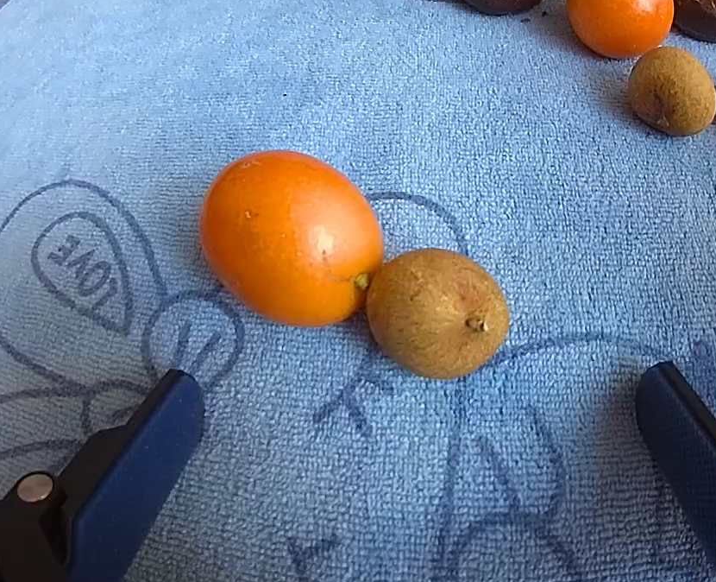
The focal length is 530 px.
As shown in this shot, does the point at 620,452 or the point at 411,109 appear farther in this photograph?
the point at 411,109

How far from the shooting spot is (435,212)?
0.133m

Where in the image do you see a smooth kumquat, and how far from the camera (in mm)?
(292, 239), 101 mm

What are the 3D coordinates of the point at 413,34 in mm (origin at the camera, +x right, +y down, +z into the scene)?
(18, -87, 165)

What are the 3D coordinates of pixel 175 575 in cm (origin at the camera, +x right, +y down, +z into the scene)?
(-4.0, 6.1, 9.7)

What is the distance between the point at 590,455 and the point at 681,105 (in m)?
0.096

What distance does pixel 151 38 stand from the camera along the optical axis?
18.7 cm

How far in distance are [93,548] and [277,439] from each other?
0.049 m

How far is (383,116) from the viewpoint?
0.494ft

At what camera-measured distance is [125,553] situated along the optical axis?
3.03 inches

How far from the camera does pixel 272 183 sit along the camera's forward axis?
0.103 metres

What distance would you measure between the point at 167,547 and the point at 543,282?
10.4 cm

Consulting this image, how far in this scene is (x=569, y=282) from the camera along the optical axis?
118 mm

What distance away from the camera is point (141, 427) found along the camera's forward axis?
0.089m

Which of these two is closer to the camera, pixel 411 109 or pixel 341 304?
pixel 341 304

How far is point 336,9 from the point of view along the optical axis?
17.9 cm

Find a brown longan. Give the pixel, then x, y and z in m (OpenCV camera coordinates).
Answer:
[438,313], at (0.015, 0.004, 0.098)

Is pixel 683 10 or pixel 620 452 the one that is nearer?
pixel 620 452

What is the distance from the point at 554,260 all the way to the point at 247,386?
0.255 ft
